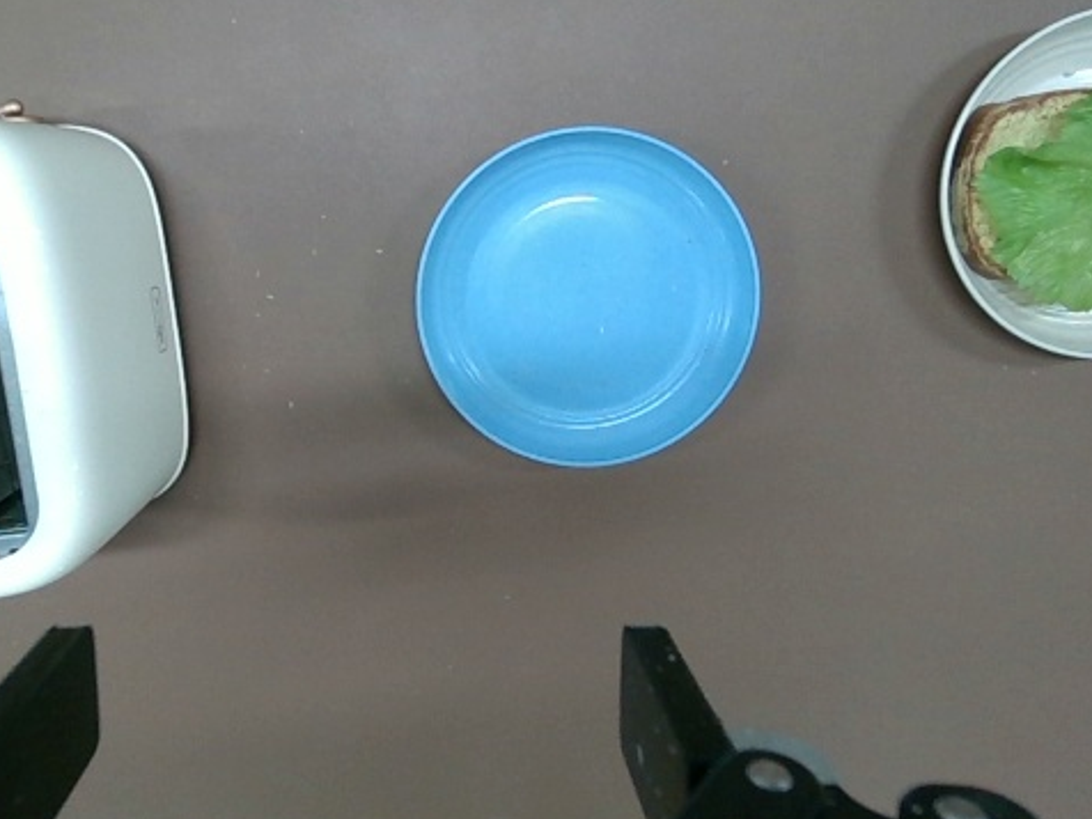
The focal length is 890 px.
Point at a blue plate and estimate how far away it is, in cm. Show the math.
Position in the image: (586, 287)
Edge pixels: (418, 295), (758, 295)
Span in the image = 758 - 418 = 340 px
Real span ~ 19.7 cm
Distance = focal length * real span / span in the image = 890 * 19.7 / 340 = 51.6 cm
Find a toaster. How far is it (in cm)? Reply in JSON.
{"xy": [10, 228], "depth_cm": 38.6}
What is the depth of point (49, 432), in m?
0.394
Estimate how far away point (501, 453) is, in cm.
55.5
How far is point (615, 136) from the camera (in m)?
0.506
